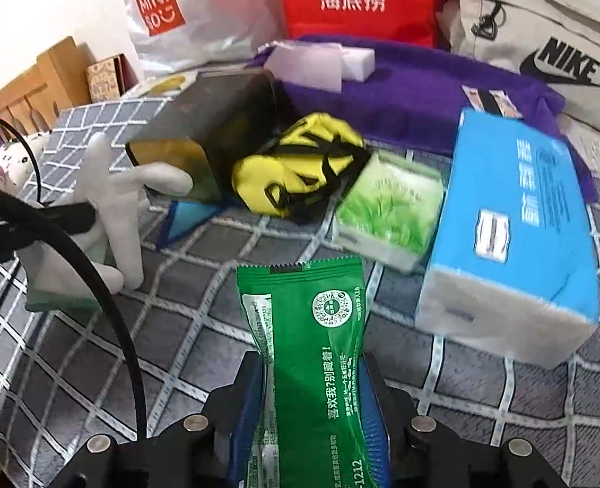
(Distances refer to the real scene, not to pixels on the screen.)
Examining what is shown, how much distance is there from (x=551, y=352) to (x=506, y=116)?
0.908 feet

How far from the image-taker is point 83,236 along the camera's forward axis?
0.17 metres

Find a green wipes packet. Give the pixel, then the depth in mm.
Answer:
(309, 369), 116 mm

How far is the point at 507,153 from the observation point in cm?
16.0

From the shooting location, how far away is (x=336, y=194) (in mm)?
230

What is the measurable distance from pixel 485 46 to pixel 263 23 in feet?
1.08

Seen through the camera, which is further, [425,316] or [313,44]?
[313,44]

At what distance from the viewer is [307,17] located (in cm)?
41.2

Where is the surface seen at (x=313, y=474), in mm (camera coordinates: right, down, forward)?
(4, 75, 88)

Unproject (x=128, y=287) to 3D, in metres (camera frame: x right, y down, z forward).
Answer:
(-0.104, 0.024, 0.177)

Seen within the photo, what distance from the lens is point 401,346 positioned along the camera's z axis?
0.15 metres

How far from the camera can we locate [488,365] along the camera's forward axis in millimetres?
139

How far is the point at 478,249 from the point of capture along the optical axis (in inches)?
4.79

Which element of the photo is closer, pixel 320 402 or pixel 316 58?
pixel 320 402

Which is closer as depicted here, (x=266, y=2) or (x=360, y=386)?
(x=360, y=386)

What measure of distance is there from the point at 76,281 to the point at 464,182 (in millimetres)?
212

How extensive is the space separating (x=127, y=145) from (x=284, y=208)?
13.6 centimetres

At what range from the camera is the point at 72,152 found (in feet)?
1.19
